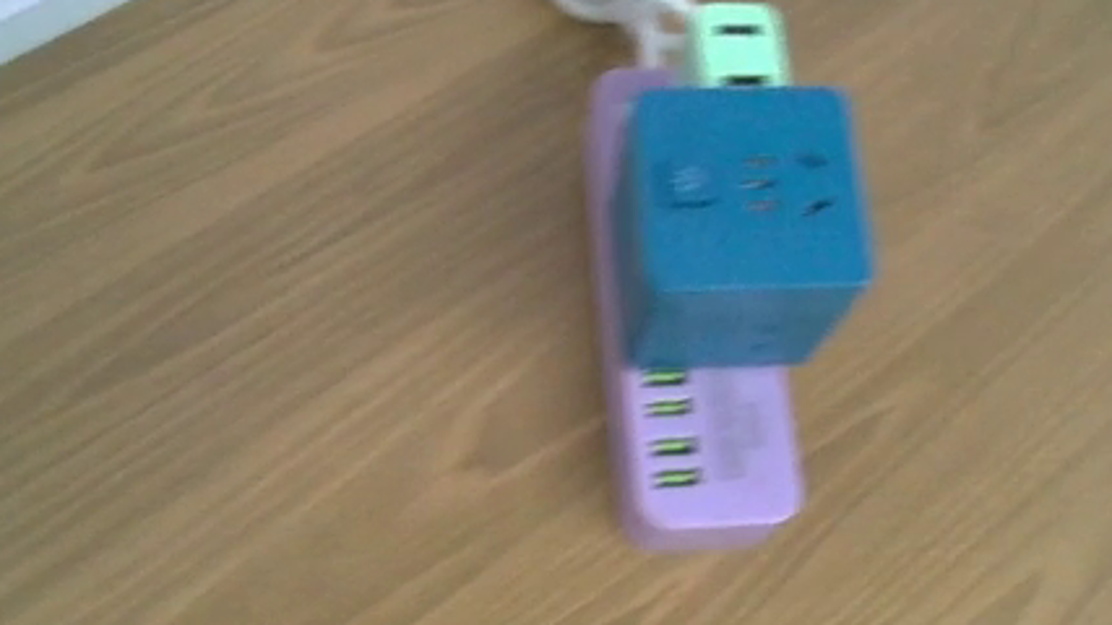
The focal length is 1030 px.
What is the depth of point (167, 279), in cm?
34.0
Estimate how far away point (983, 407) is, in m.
0.35
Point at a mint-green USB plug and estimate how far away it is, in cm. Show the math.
Position in the image: (735, 37)
Edges: (688, 45), (787, 45)
Size in the image = 787 - 688 = 99 px
Physical size ≈ 2.9 cm
Depth = focal length · physical size / size in the image = 1030 · 2.9 / 99 = 30.2 cm
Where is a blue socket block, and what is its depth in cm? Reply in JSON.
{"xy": [743, 243], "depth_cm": 25.6}
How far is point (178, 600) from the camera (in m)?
0.30
